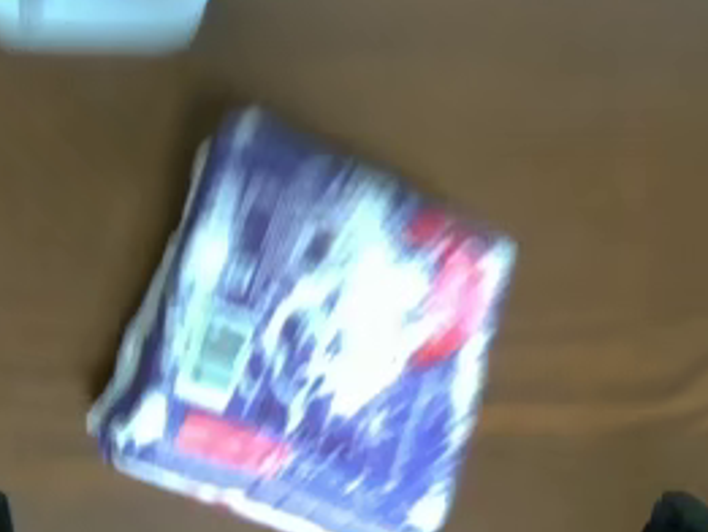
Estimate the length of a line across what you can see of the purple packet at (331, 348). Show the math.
Actual span ≈ 12.5 cm
Edge pixels: (155, 275), (473, 408)
Span in the image = √((473 - 155)² + (408 - 275)²) = 345 px
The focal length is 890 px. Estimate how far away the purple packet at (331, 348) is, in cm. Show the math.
Distance = focal length × actual span / span in the image = 890 × 12.5 / 345 = 32.2 cm
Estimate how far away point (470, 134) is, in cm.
42.6
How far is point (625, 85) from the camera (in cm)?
46.8
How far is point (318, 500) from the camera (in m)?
0.299
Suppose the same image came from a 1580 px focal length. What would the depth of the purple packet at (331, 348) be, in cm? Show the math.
Distance = focal length × actual span / span in the image = 1580 × 12.5 / 345 = 57.2 cm
